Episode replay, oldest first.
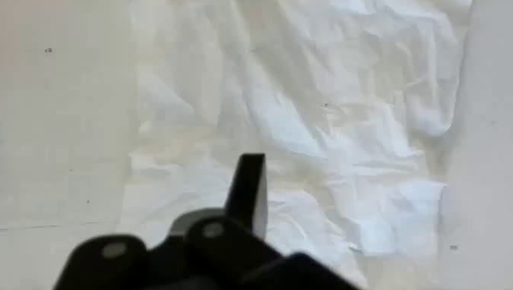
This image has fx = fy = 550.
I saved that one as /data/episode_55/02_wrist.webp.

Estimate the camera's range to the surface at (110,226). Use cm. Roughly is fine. Approximately 34 centimetres.
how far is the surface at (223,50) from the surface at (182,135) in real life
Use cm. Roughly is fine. Approximately 6 centimetres.
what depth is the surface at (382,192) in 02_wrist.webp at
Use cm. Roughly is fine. Approximately 35 centimetres.
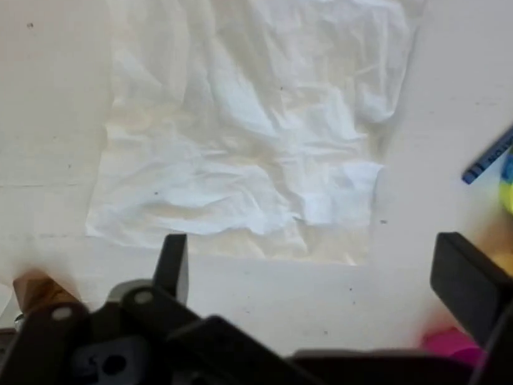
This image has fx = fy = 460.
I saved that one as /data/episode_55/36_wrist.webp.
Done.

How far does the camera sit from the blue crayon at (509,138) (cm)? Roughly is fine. Approximately 35 centimetres.
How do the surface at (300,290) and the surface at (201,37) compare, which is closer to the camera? The surface at (201,37).
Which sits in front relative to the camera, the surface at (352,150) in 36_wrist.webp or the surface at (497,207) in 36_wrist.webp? The surface at (352,150) in 36_wrist.webp.
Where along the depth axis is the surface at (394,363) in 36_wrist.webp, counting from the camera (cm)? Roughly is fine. Approximately 10 centimetres.
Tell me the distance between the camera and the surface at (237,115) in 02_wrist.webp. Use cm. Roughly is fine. Approximately 32 centimetres.
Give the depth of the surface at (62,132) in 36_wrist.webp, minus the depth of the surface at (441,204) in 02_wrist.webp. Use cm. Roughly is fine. -7 centimetres.
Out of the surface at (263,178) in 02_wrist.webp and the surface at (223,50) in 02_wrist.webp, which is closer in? The surface at (263,178) in 02_wrist.webp.
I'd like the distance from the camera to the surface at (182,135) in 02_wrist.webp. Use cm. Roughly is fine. Approximately 33 centimetres.
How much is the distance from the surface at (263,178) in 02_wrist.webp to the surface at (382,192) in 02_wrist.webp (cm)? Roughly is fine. Approximately 21 centimetres.
